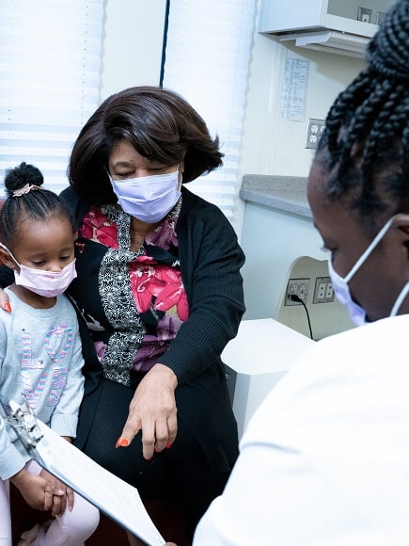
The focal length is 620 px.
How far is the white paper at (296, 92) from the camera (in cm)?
255.5
